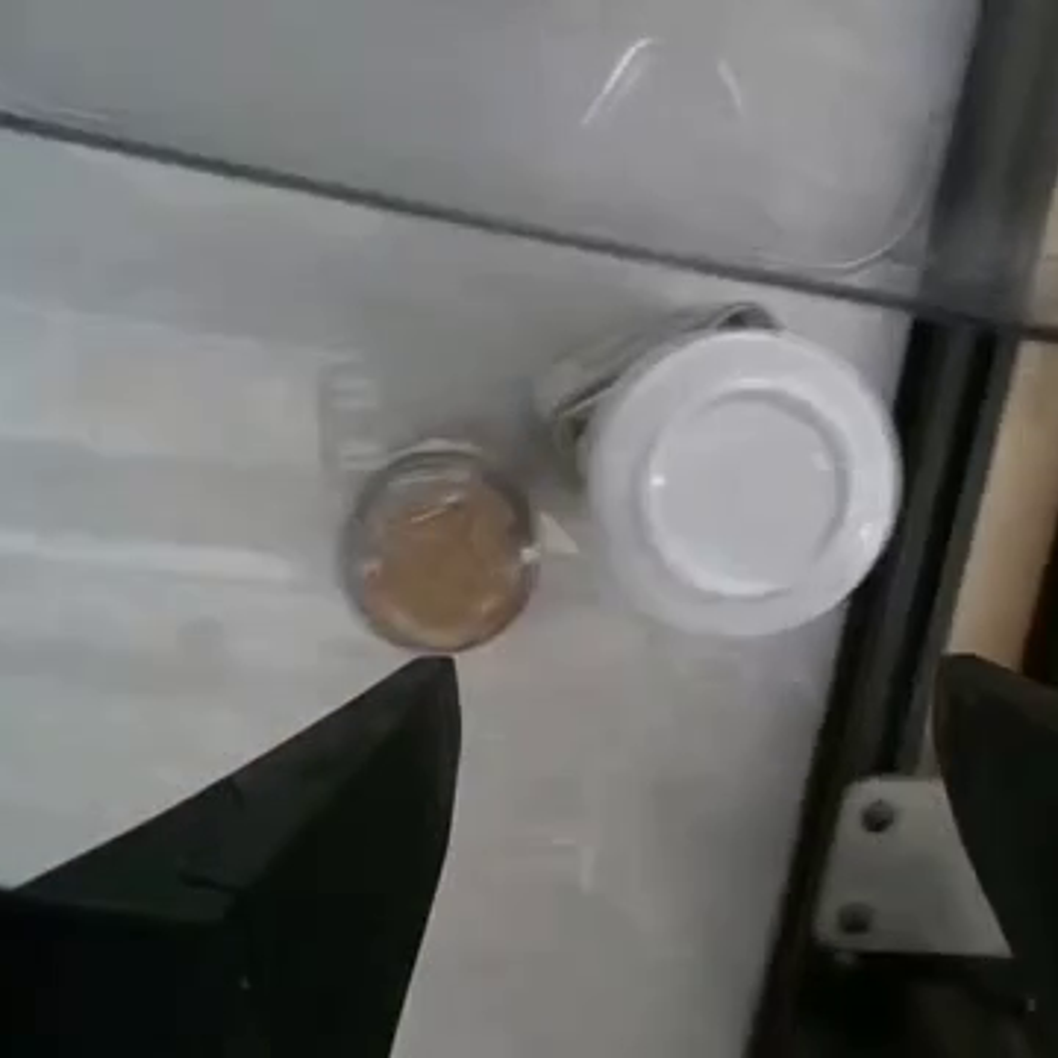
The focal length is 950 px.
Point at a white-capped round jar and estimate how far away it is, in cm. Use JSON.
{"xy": [745, 477], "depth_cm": 13.3}
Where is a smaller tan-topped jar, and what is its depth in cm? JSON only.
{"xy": [439, 551], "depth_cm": 18.3}
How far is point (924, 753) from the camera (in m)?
0.251
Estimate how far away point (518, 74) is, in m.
0.214
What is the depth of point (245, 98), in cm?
20.8
